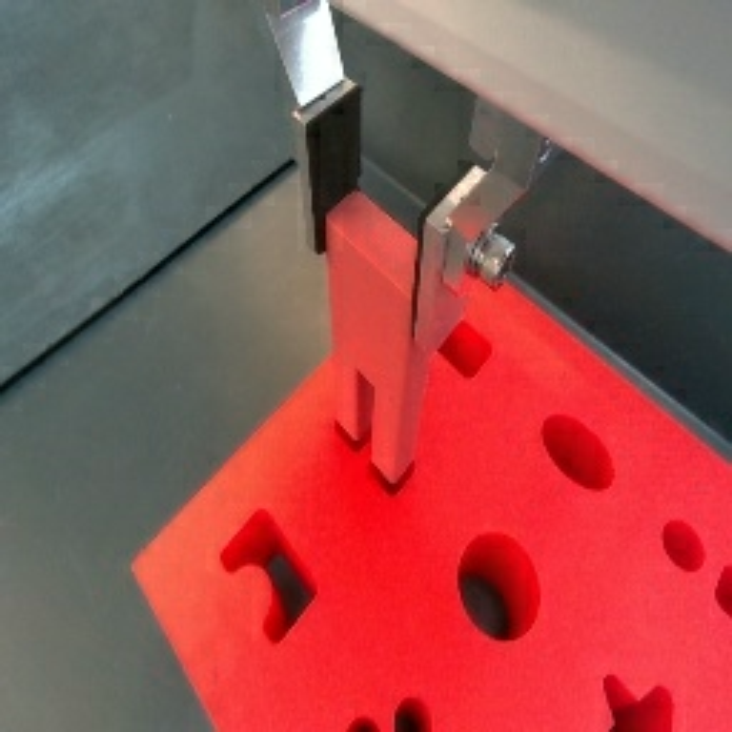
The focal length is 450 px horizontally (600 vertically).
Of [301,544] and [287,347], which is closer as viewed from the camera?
[301,544]

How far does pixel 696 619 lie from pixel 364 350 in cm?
16.6

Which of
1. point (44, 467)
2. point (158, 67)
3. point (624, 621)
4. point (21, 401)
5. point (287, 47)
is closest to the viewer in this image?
point (287, 47)

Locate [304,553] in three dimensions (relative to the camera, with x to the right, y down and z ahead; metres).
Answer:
(-0.024, 0.064, 0.201)

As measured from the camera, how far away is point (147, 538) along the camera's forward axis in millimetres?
256

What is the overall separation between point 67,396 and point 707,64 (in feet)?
1.130

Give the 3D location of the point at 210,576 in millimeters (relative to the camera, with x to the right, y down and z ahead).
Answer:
(-65, 70, 197)

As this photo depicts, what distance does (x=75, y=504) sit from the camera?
265 mm

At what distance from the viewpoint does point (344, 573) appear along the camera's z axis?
19.7cm

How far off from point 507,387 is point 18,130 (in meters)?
0.348

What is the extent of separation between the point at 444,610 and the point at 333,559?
5.1cm

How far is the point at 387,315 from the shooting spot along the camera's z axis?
143 millimetres

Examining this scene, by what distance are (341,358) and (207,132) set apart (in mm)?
262

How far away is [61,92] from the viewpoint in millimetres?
319

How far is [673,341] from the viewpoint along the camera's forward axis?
11.05 inches

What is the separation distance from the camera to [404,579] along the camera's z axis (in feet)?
0.642

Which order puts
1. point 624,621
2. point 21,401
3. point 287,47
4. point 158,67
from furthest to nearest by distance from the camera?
point 158,67, point 21,401, point 624,621, point 287,47

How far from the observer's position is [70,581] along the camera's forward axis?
0.246 meters

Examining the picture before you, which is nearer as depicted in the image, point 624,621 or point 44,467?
point 624,621

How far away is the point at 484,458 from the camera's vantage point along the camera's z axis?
0.724ft

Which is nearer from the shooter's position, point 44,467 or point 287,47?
point 287,47

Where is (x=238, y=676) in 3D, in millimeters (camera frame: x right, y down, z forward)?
(-48, 94, 179)

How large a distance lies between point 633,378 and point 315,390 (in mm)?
216
